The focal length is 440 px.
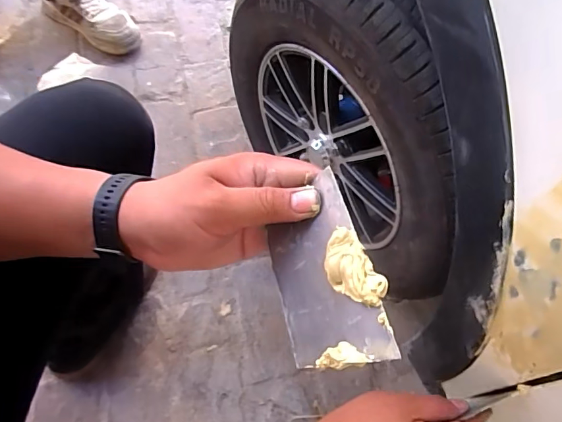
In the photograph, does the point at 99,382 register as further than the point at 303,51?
Yes

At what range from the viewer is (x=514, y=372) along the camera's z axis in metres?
0.391

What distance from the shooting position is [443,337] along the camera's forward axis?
0.484 metres

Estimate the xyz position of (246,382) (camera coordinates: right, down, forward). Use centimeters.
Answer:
(-6.4, 31.9, 82.9)

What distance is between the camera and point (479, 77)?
31.1 centimetres

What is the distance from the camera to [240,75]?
815 mm

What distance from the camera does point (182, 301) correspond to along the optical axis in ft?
2.876

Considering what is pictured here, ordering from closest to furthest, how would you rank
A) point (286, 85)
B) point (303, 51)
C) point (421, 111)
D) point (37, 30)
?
point (421, 111)
point (303, 51)
point (286, 85)
point (37, 30)

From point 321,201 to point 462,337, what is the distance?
25.6 centimetres

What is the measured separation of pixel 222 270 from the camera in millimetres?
919

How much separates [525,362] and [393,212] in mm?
307

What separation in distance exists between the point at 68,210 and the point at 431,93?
36.3 cm

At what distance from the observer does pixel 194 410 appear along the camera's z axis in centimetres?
80.0

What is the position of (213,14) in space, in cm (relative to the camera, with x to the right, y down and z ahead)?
(-18.8, -54.9, 124.2)

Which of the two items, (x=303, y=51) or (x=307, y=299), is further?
(x=303, y=51)

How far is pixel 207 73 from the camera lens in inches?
45.20

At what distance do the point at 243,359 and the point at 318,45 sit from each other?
0.580 metres

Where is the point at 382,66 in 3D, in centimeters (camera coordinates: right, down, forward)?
(10.9, -15.5, 47.8)

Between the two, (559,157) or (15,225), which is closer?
(559,157)

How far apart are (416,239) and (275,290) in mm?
382

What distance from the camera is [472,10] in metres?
0.296

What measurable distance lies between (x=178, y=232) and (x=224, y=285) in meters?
0.641

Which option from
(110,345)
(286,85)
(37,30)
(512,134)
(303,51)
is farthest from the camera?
(37,30)
